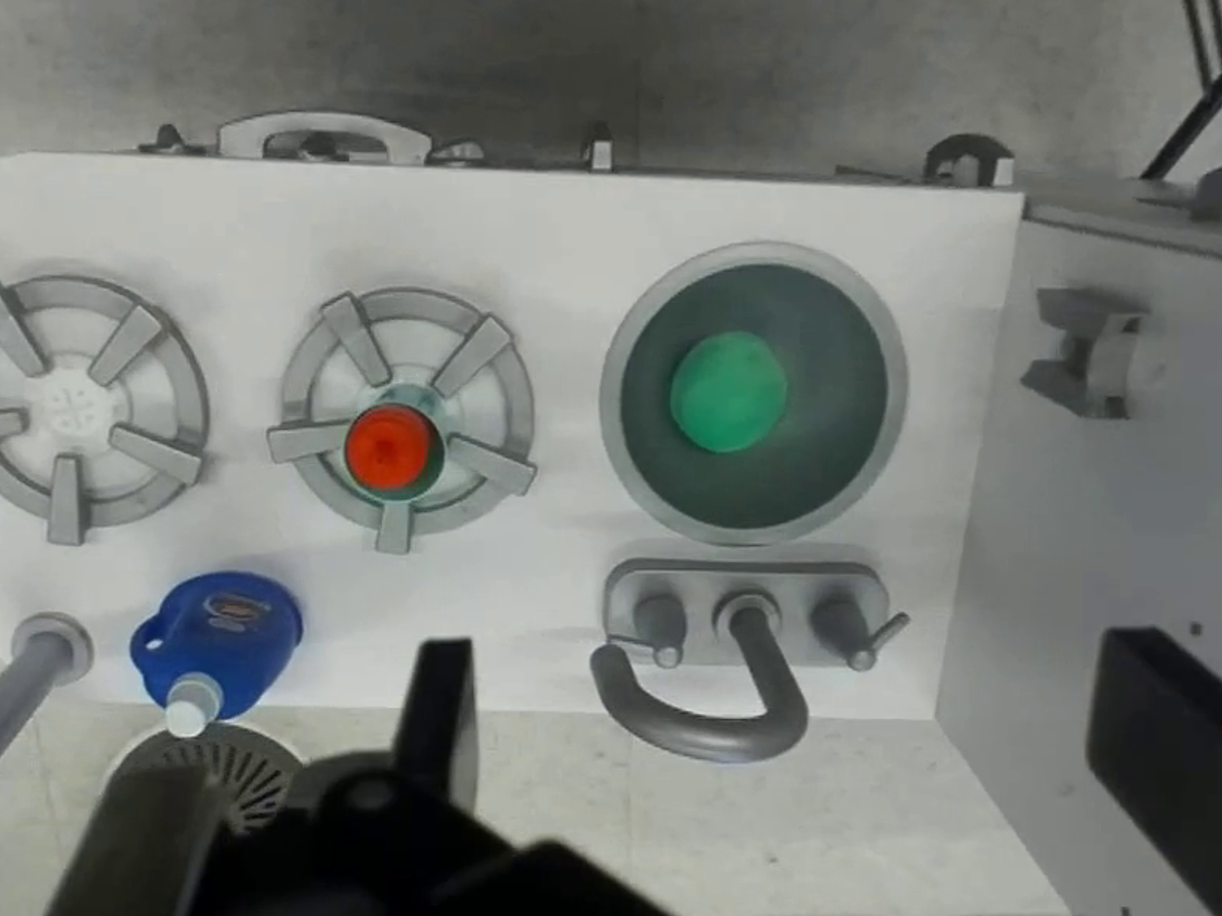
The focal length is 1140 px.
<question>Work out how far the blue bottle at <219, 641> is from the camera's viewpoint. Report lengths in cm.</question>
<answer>59.5 centimeters</answer>
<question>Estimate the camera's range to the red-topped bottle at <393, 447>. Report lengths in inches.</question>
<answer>22.2 inches</answer>
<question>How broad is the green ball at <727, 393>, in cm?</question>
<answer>6.2 centimeters</answer>
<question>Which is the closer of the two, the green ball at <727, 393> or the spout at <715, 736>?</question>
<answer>the spout</answer>
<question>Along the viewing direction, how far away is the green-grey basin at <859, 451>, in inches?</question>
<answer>24.5 inches</answer>
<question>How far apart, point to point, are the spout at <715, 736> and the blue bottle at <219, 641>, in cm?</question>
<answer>26.9 centimeters</answer>
